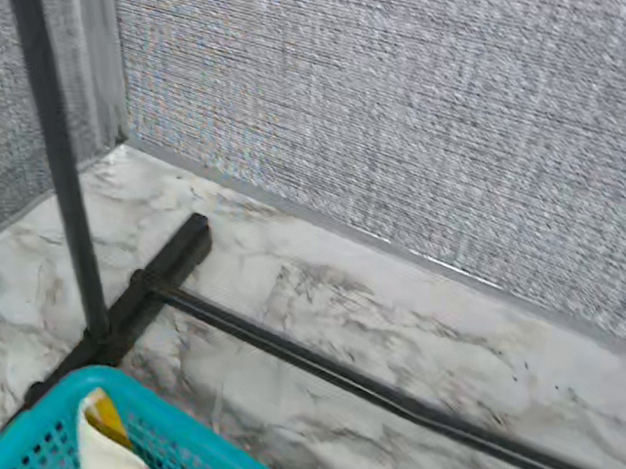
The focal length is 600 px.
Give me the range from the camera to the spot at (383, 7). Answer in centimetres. 62.3cm
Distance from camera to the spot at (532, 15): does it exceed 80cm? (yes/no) no
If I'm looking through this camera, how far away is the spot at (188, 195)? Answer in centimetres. 81.3cm
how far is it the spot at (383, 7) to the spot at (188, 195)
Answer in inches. 13.9in
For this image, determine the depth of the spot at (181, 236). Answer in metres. 0.695m
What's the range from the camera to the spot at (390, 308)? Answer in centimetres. 68.8cm
